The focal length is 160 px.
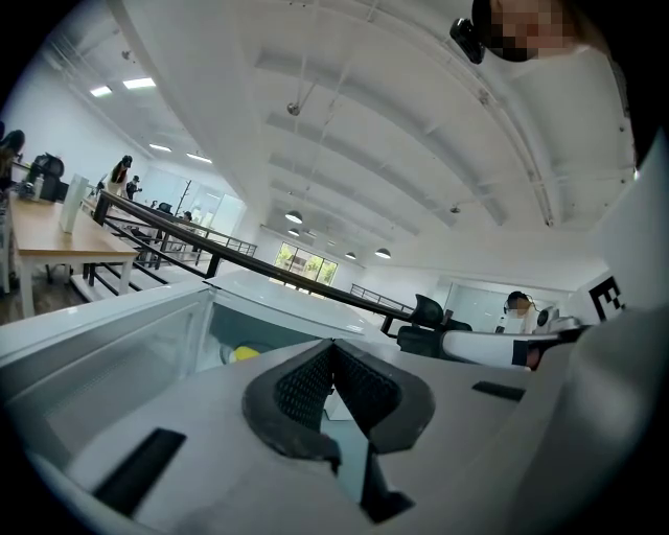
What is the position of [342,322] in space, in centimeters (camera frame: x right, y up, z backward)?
(1.9, -13.6, -37.1)

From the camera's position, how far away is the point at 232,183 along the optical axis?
10.687 feet

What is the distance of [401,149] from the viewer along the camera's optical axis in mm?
2694

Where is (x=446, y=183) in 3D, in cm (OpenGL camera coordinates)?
(263.0, 195.4, -299.1)

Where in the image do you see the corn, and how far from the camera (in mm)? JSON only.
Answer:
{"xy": [244, 353], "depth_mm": 330}

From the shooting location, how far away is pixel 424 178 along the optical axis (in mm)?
3183

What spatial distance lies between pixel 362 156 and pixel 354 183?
3.969ft

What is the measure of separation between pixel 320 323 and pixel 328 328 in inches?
0.86

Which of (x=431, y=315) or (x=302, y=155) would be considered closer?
(x=431, y=315)

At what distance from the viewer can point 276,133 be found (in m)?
3.11

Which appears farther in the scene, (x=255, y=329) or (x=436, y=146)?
(x=436, y=146)

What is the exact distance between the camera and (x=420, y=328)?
0.96 meters

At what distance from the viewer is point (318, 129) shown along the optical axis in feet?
9.28

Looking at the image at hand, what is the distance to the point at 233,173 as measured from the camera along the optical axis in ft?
9.88

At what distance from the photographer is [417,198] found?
3.82 meters

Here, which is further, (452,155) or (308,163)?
(308,163)

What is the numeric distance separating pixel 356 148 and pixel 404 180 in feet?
4.73

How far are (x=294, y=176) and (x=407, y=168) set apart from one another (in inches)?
135.52
